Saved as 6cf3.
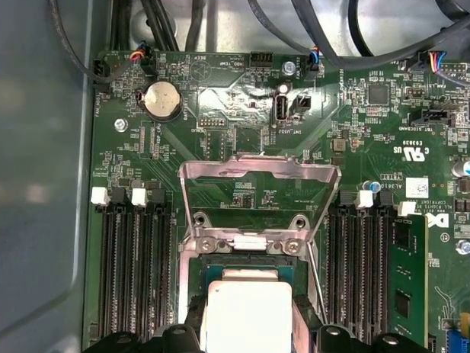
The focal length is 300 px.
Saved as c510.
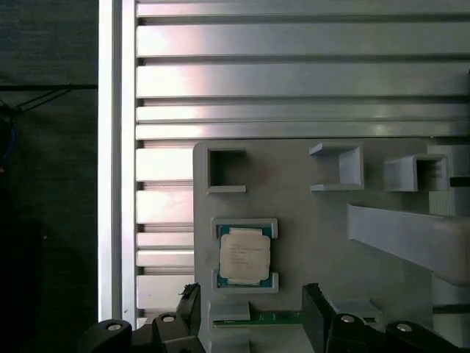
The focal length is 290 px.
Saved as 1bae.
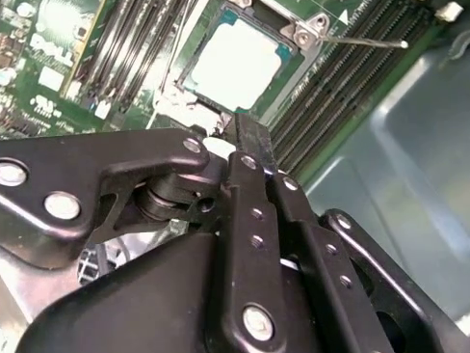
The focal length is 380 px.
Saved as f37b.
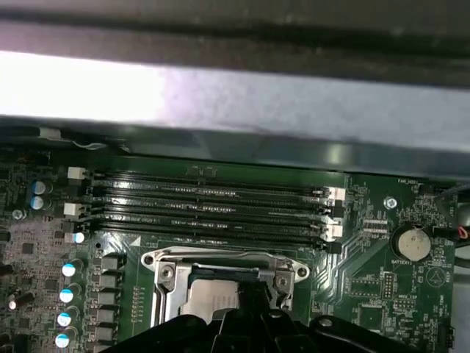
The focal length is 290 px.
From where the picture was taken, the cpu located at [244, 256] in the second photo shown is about 25.0 cm away.
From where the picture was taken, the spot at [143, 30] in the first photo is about 19.1 cm away.
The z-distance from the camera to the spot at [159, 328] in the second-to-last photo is 6.1 cm.
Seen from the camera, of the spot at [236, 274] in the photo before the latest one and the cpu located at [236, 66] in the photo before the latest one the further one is the cpu located at [236, 66] in the photo before the latest one.
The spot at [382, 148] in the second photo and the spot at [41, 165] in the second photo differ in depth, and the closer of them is the spot at [382, 148] in the second photo.
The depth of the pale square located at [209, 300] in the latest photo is 17.0 cm.
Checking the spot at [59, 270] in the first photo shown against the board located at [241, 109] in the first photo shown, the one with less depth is the spot at [59, 270] in the first photo shown.
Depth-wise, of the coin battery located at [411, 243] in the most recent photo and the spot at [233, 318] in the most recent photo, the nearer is the spot at [233, 318] in the most recent photo.
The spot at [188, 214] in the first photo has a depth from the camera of 16.4 cm.
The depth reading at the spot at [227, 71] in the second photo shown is 27.8 cm.
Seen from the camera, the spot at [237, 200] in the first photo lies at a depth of 16.9 cm.
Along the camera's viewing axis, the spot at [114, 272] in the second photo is 27.3 cm out.
